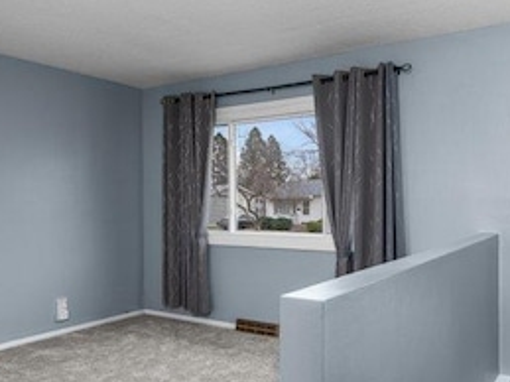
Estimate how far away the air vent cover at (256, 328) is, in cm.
426.0
